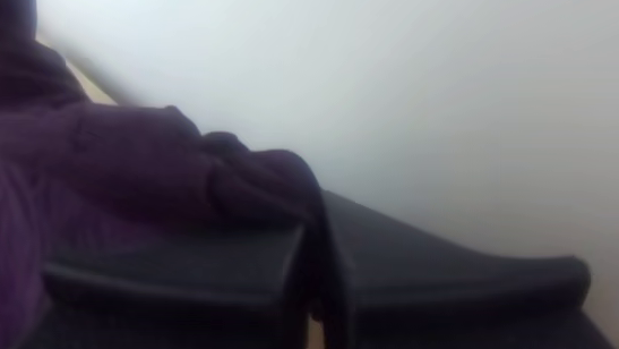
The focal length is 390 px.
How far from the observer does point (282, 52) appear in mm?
582

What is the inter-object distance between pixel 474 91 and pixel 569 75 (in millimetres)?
140

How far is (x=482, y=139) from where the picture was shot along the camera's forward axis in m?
0.519

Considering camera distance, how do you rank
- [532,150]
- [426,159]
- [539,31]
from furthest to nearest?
[426,159]
[532,150]
[539,31]

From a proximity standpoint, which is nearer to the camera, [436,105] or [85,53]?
[436,105]

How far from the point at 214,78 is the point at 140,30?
204 mm

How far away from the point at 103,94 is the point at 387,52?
0.510m

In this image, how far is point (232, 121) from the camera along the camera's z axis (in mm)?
687

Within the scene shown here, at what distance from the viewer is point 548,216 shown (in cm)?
53.1

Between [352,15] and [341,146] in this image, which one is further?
[341,146]

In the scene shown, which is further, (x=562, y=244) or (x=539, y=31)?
(x=562, y=244)

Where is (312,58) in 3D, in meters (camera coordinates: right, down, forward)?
(0.005, -0.173, 0.565)

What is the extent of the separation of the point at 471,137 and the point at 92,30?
81.9 cm

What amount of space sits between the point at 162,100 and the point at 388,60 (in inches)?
18.44

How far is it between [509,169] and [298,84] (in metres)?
0.351

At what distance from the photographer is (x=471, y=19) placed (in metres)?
0.447

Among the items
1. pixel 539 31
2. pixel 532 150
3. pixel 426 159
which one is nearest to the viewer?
pixel 539 31

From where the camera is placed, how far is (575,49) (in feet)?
1.328

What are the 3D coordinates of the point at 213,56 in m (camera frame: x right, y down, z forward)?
(-0.169, -0.201, 0.639)

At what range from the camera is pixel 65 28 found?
80.0cm

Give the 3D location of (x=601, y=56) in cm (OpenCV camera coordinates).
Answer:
(39.0, -13.7, 39.2)

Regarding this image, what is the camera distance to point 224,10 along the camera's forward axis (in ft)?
1.930

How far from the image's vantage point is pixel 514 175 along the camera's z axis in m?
0.523
